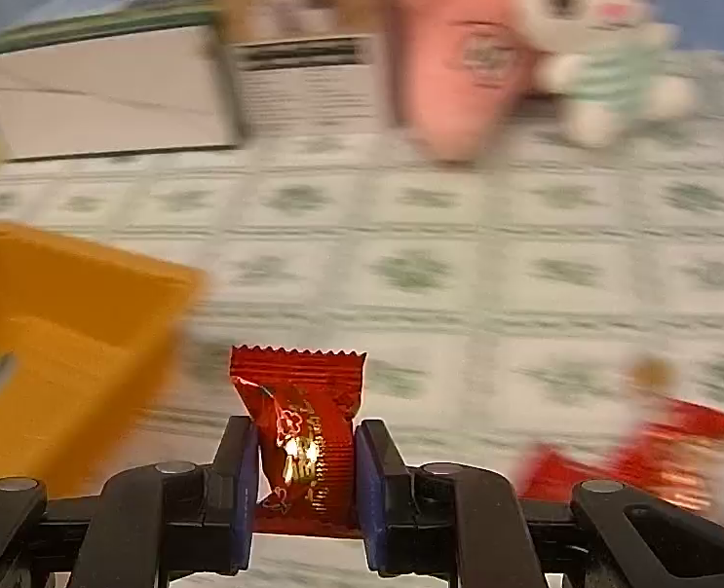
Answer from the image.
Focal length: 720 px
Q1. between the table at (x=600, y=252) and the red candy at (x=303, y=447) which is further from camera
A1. The table

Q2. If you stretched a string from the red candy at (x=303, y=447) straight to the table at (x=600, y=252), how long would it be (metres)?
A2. About 0.368 metres

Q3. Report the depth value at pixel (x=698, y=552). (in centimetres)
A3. About 7.6 centimetres

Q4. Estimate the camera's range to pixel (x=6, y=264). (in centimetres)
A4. About 48.1 centimetres

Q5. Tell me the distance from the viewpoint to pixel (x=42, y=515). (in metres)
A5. About 0.083 metres

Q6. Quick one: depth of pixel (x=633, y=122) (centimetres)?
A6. About 54.9 centimetres

